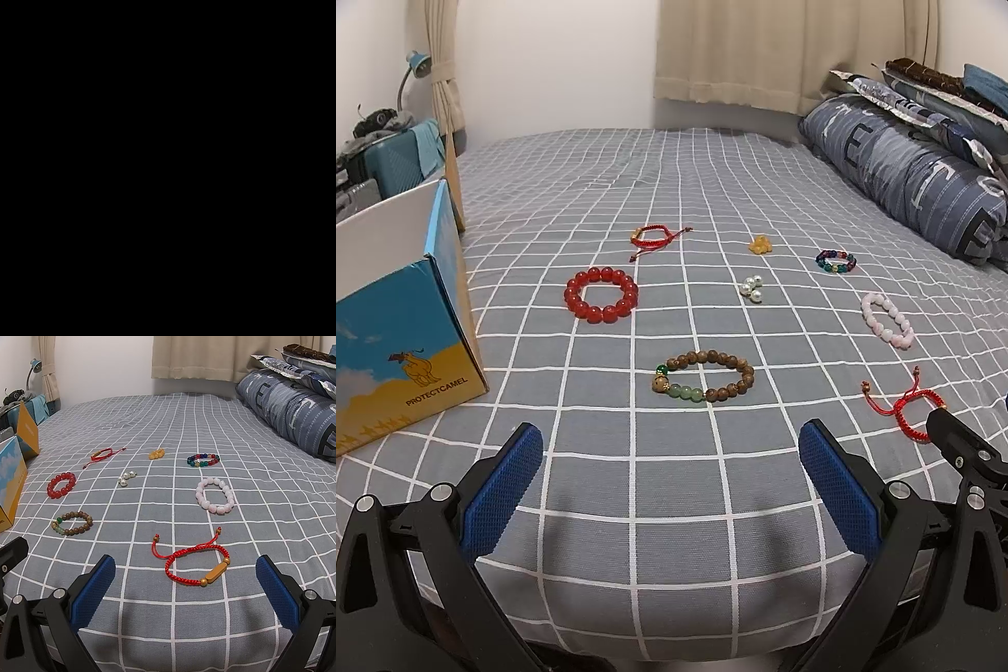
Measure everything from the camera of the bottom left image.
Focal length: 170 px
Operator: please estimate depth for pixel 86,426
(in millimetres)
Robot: About 745 mm.
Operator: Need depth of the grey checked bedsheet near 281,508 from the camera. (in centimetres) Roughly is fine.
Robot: About 24 cm.
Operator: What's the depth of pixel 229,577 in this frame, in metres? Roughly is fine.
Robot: About 0.16 m.
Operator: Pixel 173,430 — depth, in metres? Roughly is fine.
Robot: About 0.60 m.
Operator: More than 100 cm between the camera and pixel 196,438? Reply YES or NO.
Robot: NO.
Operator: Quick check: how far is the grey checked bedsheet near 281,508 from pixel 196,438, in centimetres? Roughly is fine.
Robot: About 35 cm.
